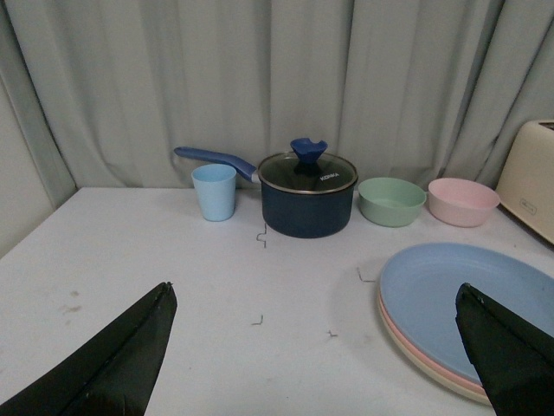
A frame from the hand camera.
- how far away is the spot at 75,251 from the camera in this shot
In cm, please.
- The distance between the lens and the spot at 75,251 is 54.6 centimetres.
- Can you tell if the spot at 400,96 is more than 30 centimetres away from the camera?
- Yes.
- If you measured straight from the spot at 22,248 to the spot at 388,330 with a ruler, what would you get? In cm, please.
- The segment joining the spot at 22,248 and the spot at 388,330 has a length of 56.7 centimetres.
